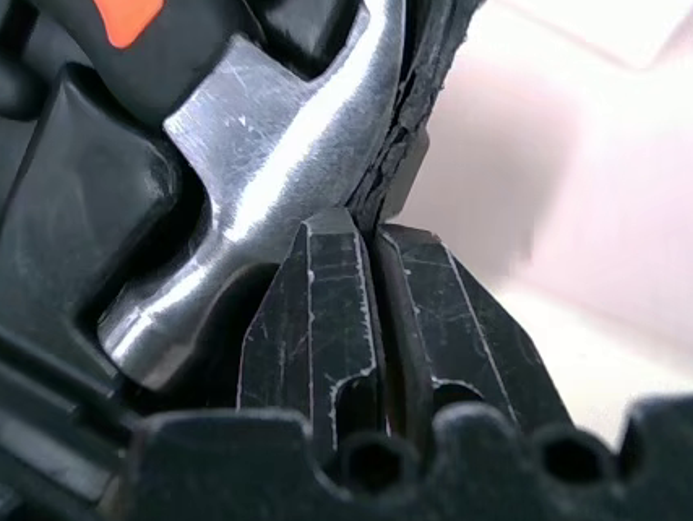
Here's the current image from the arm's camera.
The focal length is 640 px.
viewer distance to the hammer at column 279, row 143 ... 12 centimetres.
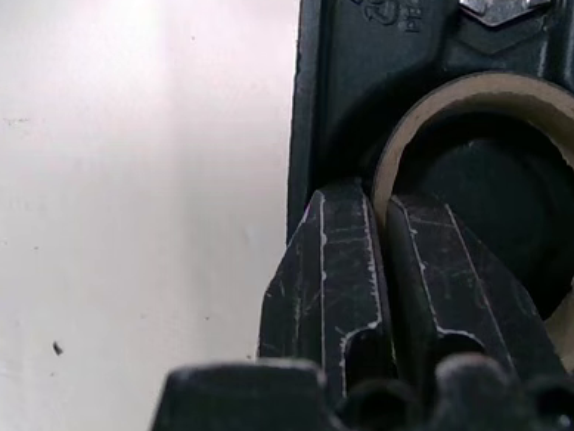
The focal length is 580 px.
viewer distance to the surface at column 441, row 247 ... 9 centimetres.
